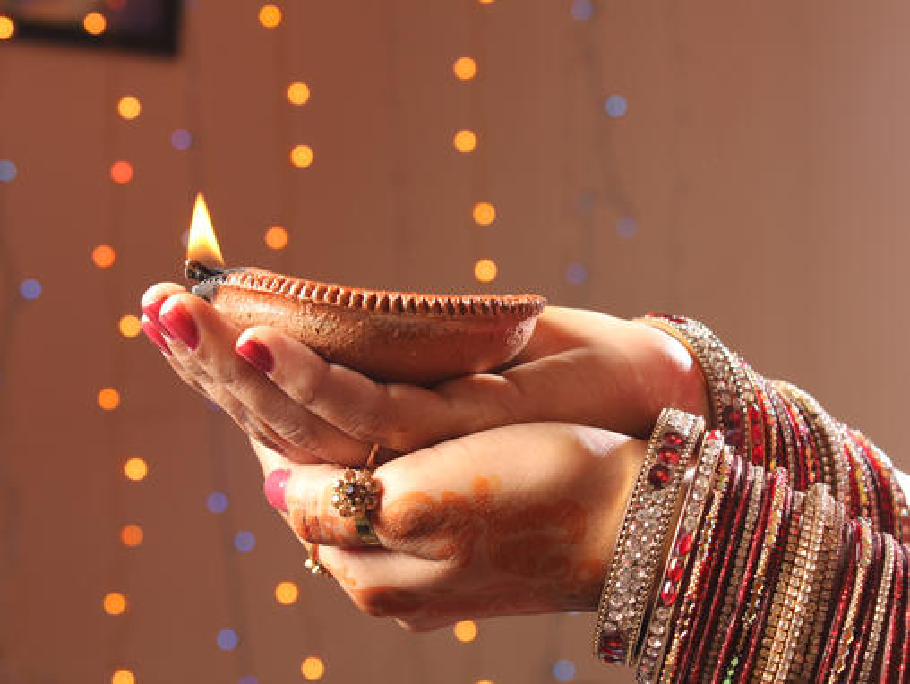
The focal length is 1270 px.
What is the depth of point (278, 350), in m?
0.330
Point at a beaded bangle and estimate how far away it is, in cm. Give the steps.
Location: (643, 536)
Edges: (606, 661), (681, 412)
Apparent size = √((681 − 606)² + (661 − 412)²) = 260 px
Real size ≈ 7.1 cm
Depth = focal length × real size / apparent size = 1270 × 7.1 / 260 = 34.7 cm
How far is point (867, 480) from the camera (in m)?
0.422
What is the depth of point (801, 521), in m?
0.351
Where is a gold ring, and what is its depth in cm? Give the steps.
Location: (359, 502)
Edges: (350, 468), (369, 545)
Apparent size = √((369 − 350)² + (545 − 468)²) = 79 px
Real size ≈ 2.2 cm
Depth = focal length × real size / apparent size = 1270 × 2.2 / 79 = 35.4 cm
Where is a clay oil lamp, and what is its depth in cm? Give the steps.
Location: (368, 317)
Edges: (185, 271), (518, 350)
Apparent size = √((518 − 185)² + (350 − 271)²) = 342 px
Real size ≈ 9.1 cm
Depth = focal length × real size / apparent size = 1270 × 9.1 / 342 = 33.8 cm
